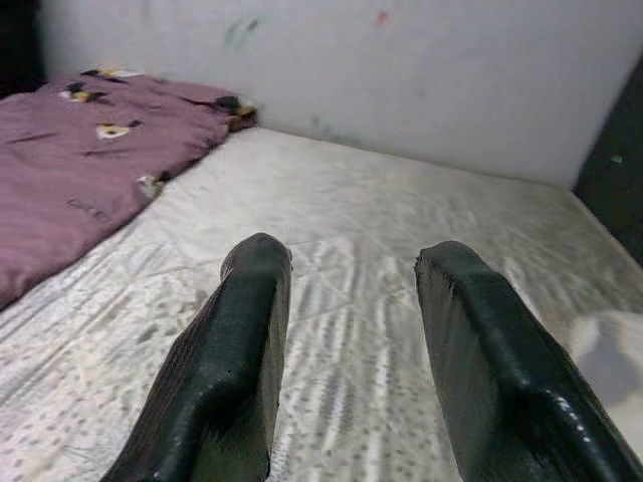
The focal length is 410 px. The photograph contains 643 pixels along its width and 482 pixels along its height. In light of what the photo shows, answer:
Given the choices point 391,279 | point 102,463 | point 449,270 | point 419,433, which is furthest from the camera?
point 391,279

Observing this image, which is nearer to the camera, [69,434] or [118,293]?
[69,434]

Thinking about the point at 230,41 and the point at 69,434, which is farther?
the point at 230,41

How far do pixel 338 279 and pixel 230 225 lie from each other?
9.91 inches

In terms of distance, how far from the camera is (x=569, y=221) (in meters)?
1.057

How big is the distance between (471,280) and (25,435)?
0.514m

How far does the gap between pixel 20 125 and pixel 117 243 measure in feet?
1.859

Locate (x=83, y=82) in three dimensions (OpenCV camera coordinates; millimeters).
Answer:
(-733, -483, 1265)

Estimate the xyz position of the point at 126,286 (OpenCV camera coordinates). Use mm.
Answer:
(-297, 74, 624)

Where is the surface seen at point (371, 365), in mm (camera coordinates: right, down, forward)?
(70, 175, 563)

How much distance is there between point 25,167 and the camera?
2.815 feet

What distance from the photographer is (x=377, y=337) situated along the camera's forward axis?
609 millimetres

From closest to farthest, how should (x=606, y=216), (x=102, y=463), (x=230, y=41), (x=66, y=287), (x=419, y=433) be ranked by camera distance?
(x=102, y=463), (x=419, y=433), (x=66, y=287), (x=606, y=216), (x=230, y=41)

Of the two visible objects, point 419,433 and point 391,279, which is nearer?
point 419,433

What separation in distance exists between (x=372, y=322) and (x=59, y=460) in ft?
1.368

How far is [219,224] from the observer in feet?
2.666

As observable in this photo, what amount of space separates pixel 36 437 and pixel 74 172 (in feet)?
1.983

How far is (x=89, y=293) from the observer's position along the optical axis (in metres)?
0.601

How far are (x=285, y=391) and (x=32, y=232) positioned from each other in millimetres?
501

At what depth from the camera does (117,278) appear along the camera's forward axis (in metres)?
0.637

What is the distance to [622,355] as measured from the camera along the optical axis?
1.606 ft

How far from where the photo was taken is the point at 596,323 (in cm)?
58.2

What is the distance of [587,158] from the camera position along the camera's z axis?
1.204m
